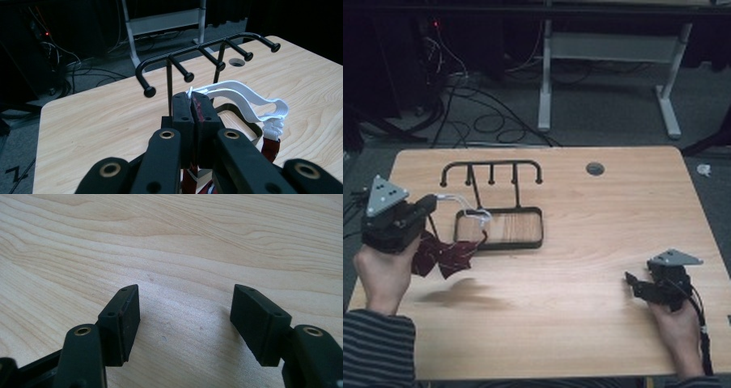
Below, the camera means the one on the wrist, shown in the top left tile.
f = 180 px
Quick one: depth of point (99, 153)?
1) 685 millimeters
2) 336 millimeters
2)

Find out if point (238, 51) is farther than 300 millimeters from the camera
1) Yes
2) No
2)

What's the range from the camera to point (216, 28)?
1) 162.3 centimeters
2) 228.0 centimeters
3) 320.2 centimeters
2)

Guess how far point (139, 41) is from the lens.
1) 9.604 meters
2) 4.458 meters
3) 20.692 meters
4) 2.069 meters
4)

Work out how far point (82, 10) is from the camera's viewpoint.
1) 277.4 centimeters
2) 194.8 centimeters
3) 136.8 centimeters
3)

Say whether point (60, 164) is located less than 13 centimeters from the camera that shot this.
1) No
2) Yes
1)

